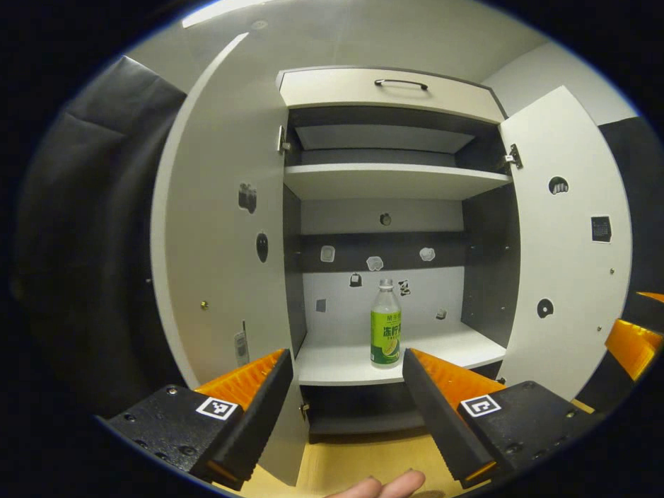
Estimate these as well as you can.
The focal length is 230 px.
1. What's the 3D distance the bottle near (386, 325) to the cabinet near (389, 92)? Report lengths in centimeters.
Best guess: 52.4 cm.
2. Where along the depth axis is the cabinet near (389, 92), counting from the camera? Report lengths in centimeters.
The depth is 34.5 cm.
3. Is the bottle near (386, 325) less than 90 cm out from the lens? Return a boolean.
True
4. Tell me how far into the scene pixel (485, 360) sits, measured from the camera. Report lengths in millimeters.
339 mm.
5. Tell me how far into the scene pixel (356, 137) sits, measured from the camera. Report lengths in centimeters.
Roughly 53.2 cm.
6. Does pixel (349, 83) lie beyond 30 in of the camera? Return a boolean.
False
